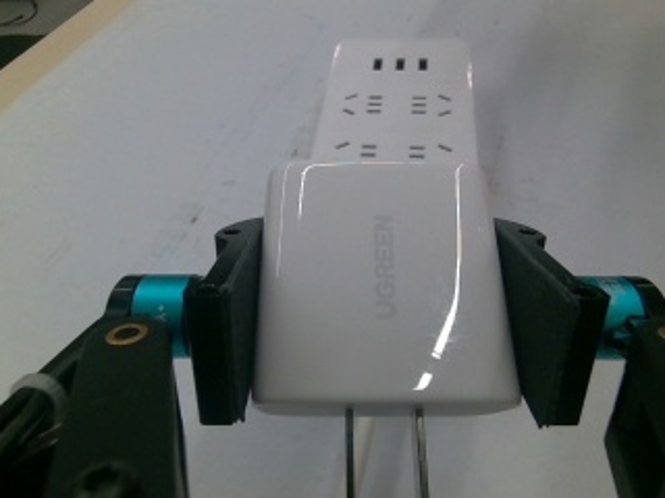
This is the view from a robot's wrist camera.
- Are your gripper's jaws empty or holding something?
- They are holding something.
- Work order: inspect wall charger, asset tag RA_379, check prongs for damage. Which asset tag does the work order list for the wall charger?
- The work order lists asset tag RA_379.
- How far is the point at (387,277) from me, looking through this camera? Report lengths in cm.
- approximately 9.1 centimetres
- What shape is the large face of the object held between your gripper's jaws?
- Square with rounded corners.
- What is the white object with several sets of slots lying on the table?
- It is a power strip.
